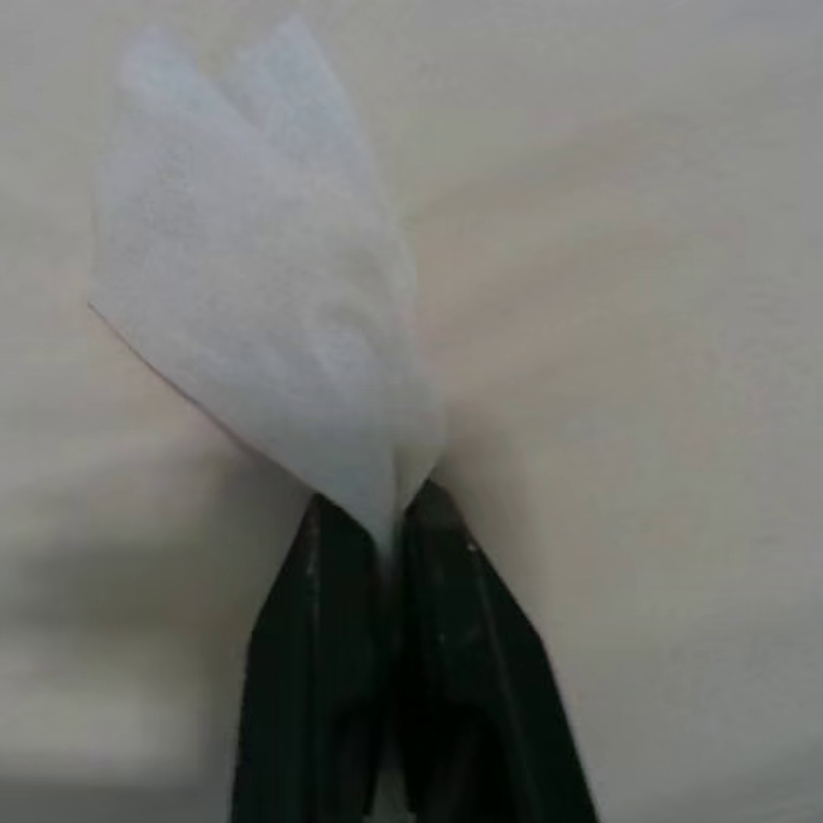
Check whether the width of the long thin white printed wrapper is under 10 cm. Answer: yes
